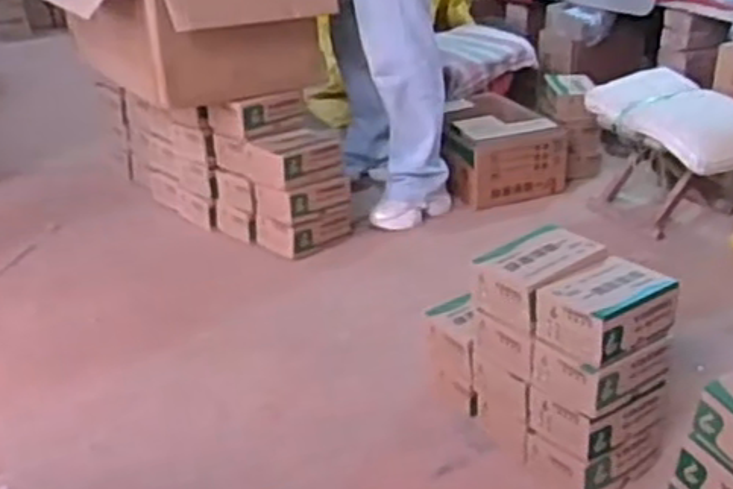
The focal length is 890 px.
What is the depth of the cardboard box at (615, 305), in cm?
139.4
